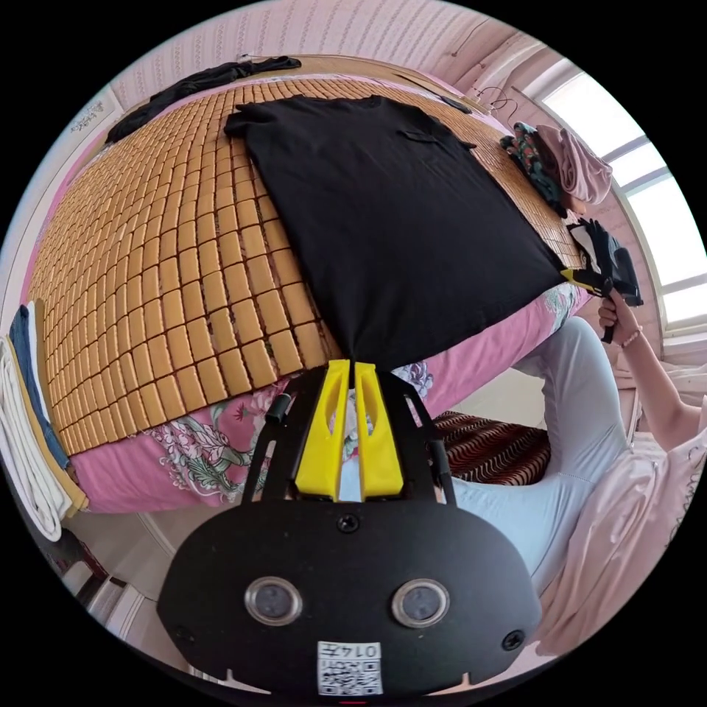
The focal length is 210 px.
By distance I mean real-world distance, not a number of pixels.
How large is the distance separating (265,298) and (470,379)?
0.887 feet

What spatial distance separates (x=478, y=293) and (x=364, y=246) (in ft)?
0.56

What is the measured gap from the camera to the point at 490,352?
26.4 centimetres

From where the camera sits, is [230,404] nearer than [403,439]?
No

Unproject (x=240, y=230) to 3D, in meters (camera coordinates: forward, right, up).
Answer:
(0.186, -0.132, 0.147)

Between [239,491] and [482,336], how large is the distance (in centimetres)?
35.7

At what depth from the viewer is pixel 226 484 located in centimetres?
17.3

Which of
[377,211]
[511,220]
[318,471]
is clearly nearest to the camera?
[318,471]

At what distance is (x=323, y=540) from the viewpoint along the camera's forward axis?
41 mm

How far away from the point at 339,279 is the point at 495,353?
0.803 ft

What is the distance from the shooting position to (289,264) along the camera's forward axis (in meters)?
0.20

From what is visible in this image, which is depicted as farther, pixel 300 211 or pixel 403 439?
pixel 300 211

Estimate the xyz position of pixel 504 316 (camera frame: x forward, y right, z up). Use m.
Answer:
(0.264, 0.224, 0.066)

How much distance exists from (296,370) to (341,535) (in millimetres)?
162

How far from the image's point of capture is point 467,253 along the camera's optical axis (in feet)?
0.84

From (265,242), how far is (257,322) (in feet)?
0.30

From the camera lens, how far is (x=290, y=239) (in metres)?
0.19

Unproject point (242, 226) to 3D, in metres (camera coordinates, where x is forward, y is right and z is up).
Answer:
(0.186, -0.130, 0.152)

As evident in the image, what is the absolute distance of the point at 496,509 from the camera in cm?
19.3

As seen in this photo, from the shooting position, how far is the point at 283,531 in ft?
0.14

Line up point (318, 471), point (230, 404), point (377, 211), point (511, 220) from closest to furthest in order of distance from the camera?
point (318, 471), point (230, 404), point (377, 211), point (511, 220)

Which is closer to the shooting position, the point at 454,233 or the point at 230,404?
the point at 230,404

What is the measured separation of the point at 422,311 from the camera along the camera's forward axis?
0.23 m
